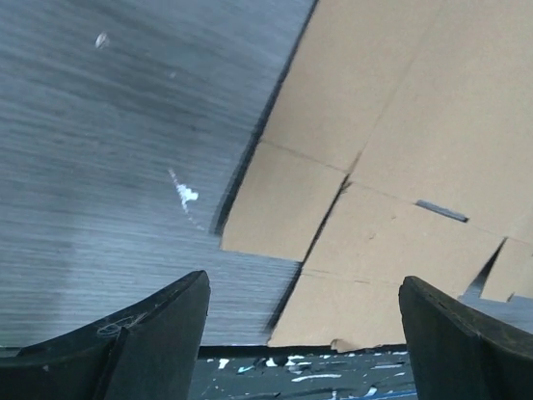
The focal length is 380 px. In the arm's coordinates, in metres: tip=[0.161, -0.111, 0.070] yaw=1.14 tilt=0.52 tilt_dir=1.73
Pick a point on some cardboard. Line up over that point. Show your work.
Cardboard: at (473, 111)
Spot straight below the gripper: (251, 204)
Offset right in the picture ≈ 0.140 m
Offset up in the picture ≈ 0.033 m
Picture right, in the arm's axes = (cos(yaw), sin(yaw)) = (cos(1.14), sin(1.14)) = (0.418, 0.909)
Picture up, in the arm's axes = (-sin(yaw), cos(yaw)) = (-0.909, 0.418)
Move = offset right × picture right + offset up × picture up = 0.140 × (0.418, 0.909) + 0.033 × (-0.909, 0.418) = (0.029, 0.141) m
New position = tip + move = (0.161, -0.111) + (0.029, 0.141) = (0.190, 0.030) m
Length of the move = √(0.029² + 0.141²) = 0.144 m
Lined up before moving (within 0.02 m)? 0.144 ≥ 0.02, so no
